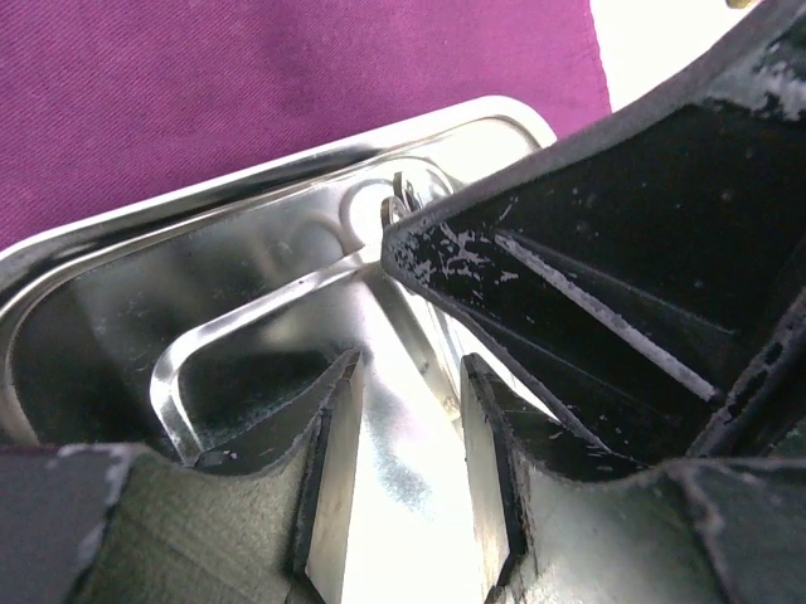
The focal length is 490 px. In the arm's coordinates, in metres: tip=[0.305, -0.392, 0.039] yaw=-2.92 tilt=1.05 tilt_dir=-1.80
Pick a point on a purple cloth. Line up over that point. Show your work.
Purple cloth: pixel (135, 101)
Where the gripper would land: (412, 365)
Gap right in the picture ≈ -0.073 m
Gap up in the picture ≈ 0.069 m
Picture right, in the arm's axes = (cos(yaw), sin(yaw)) = (cos(-2.92), sin(-2.92)) = (-0.976, -0.220)
Picture up, in the arm's axes = (-sin(yaw), cos(yaw)) = (0.220, -0.976)
Move = gap right * picture right + gap up * picture up = -0.073 * (-0.976, -0.220) + 0.069 * (0.220, -0.976) = (0.086, -0.051) m
New position = tip + move = (0.305, -0.392) + (0.086, -0.051) = (0.391, -0.443) m
Length of the move = sqrt(0.086^2 + (-0.051)^2) = 0.100 m
Lined up before moving (within 0.02 m)? 0.100 >= 0.02, so no
